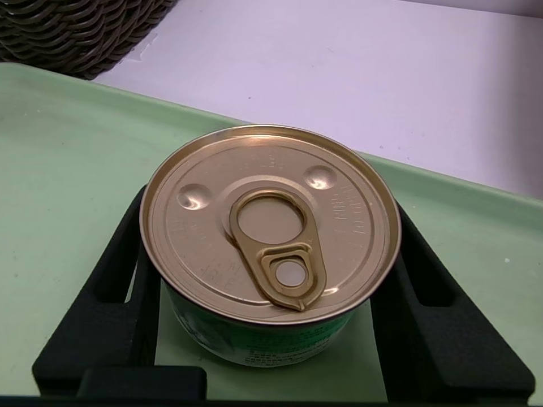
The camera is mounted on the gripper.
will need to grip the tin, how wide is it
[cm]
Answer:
6.6 centimetres
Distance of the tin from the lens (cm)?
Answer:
9.9 centimetres
